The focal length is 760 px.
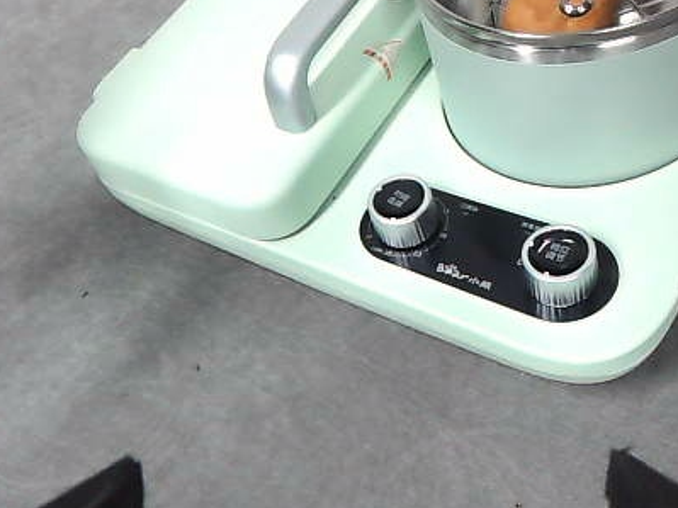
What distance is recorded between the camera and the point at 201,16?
1.651 ft

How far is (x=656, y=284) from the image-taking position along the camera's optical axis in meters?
0.338

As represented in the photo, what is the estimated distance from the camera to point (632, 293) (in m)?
0.338

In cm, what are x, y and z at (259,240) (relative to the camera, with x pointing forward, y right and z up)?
(42.1, -4.3, 0.7)

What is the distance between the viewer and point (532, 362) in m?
0.343

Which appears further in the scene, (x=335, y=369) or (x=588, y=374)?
(x=335, y=369)

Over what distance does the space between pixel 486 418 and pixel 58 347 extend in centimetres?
27.4

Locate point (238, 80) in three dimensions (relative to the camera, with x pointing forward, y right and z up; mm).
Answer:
(452, -57, 100)

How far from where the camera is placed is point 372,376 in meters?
0.413

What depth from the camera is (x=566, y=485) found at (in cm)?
35.0

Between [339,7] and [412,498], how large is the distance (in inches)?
9.92

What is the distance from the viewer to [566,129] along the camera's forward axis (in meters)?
0.352

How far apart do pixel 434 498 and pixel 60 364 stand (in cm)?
25.1

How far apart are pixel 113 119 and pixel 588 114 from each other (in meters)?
0.274

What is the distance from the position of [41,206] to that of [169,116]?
0.177 meters

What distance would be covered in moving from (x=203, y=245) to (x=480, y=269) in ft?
0.688

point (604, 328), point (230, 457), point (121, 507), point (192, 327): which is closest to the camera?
point (121, 507)

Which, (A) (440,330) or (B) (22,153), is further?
(B) (22,153)

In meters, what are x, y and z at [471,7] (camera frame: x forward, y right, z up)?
(0.395, 0.068, 0.125)

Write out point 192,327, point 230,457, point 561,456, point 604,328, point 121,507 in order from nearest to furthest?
1. point 121,507
2. point 604,328
3. point 561,456
4. point 230,457
5. point 192,327

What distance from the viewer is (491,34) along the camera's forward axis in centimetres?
32.9

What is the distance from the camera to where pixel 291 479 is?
15.37 inches

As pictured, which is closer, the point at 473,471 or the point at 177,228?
the point at 473,471
